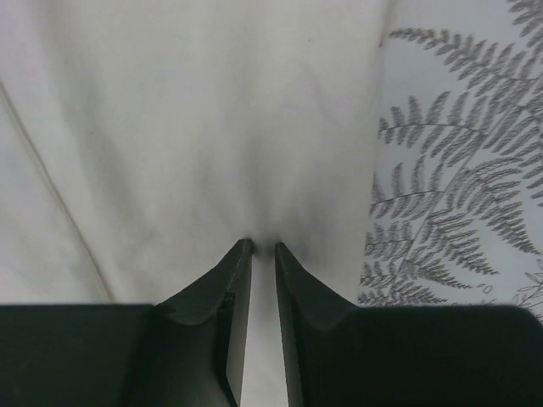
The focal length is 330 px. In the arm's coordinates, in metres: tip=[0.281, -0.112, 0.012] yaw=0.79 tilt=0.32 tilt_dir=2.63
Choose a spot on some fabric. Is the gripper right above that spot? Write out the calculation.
Fabric: at (174, 131)
Where the gripper would land: (261, 246)
Offset right in the picture ~ -0.032 m
Offset up in the picture ~ 0.052 m
Picture right, in the arm's axes = (cos(yaw), sin(yaw)) = (cos(0.79), sin(0.79)) = (0.704, 0.710)
Picture up, in the arm's axes = (-sin(yaw), cos(yaw)) = (-0.710, 0.704)
Move = offset right * picture right + offset up * picture up = -0.032 * (0.704, 0.710) + 0.052 * (-0.710, 0.704) = (-0.059, 0.014) m
New position = tip + move = (0.281, -0.112) + (-0.059, 0.014) = (0.222, -0.098) m
Distance to move = sqrt((-0.059)**2 + 0.014**2) = 0.061 m
Lined up (within 0.02 m)? 0.061 >= 0.02, so no
